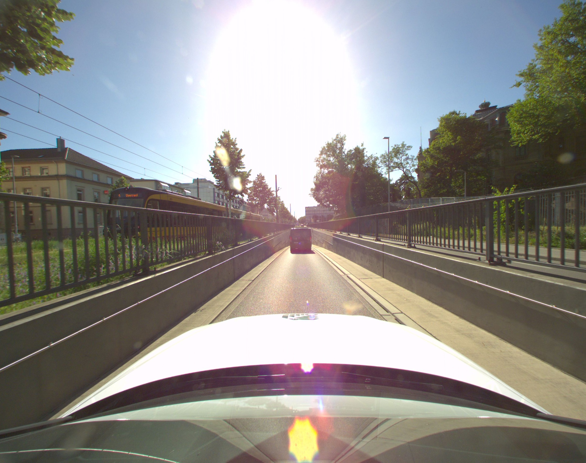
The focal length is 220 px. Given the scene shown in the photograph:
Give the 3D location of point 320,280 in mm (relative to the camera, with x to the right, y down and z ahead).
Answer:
(769, 1604, 7051)

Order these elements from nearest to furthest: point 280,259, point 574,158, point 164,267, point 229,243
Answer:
1. point 164,267
2. point 229,243
3. point 280,259
4. point 574,158

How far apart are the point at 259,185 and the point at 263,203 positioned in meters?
1.75

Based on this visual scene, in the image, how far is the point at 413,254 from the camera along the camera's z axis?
519 centimetres

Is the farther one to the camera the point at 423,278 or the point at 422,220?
the point at 422,220

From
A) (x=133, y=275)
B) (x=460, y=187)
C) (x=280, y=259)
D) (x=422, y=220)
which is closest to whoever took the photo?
(x=133, y=275)

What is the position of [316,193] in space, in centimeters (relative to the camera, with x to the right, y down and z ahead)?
(553, -1024, 6141)

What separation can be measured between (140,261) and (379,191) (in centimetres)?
6664

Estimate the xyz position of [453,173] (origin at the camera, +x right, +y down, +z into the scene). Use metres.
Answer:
(21.31, -7.63, 29.83)

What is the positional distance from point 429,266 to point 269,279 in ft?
15.3

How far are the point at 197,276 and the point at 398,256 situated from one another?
5.03m

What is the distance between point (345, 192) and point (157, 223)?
46851 millimetres

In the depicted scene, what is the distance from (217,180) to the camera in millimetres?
11855

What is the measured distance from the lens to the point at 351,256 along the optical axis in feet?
37.8

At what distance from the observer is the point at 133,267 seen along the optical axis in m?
3.29

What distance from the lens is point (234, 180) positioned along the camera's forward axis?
481 inches

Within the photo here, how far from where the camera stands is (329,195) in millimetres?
50051

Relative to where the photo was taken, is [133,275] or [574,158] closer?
[133,275]

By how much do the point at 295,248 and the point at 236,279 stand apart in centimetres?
1328

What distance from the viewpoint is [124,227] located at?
3.00 m

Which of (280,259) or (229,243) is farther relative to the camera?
(280,259)

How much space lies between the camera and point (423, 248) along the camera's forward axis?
5.45 metres

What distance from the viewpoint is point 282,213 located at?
4256cm
